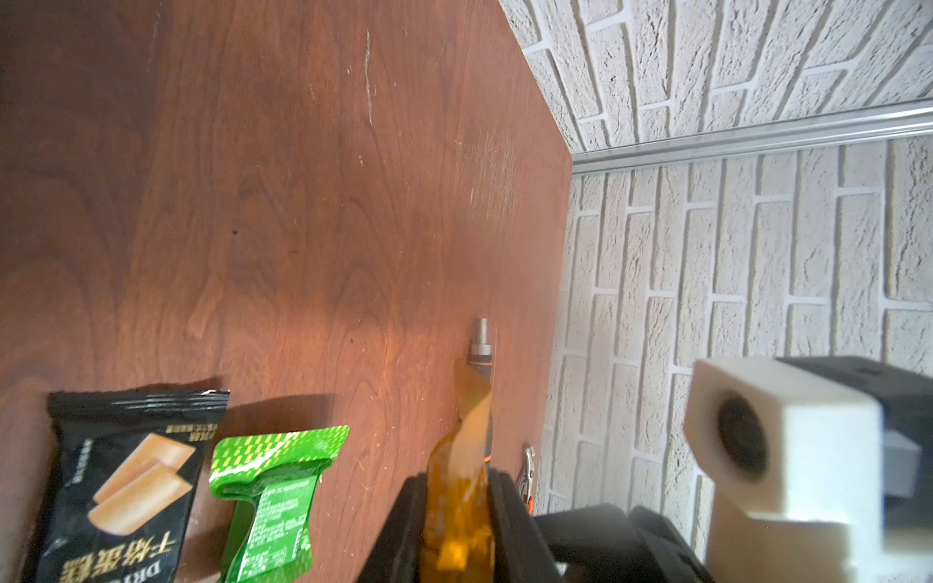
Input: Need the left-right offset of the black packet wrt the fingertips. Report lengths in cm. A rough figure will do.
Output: 13 cm left
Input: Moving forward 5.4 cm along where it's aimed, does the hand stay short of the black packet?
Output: no
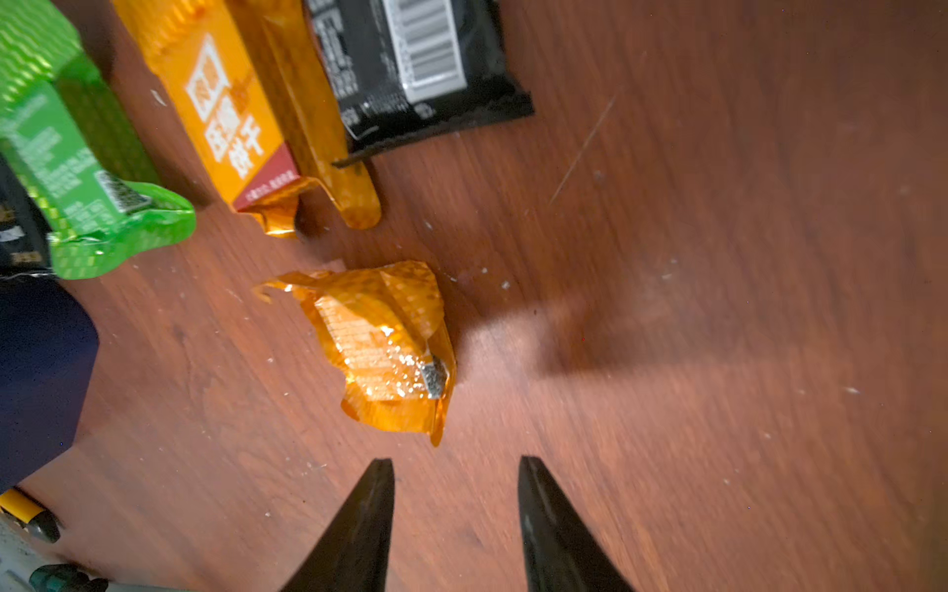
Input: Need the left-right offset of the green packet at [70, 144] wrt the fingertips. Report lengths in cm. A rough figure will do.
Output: 13 cm left
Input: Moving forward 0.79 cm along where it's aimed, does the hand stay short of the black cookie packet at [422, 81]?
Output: yes
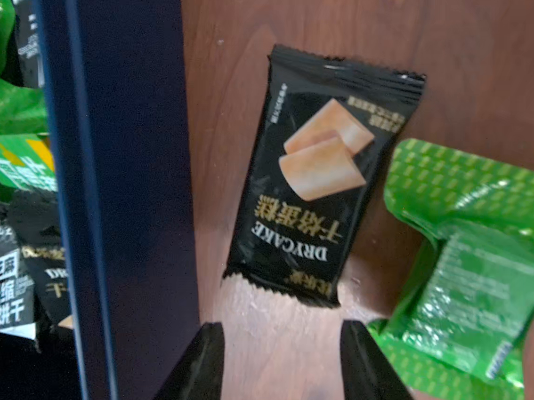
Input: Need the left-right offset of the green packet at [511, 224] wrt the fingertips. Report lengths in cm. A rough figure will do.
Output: 7 cm right
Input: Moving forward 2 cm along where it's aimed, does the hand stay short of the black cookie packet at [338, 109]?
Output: yes
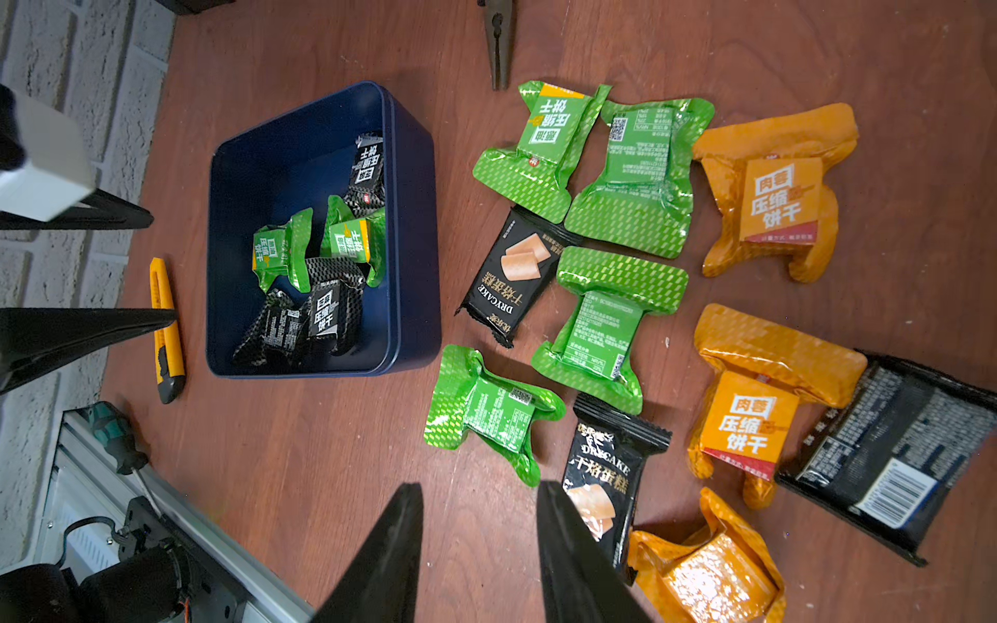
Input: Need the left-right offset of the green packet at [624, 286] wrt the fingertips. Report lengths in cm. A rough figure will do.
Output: 8 cm right
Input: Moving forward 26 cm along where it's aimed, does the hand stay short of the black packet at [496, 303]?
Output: no
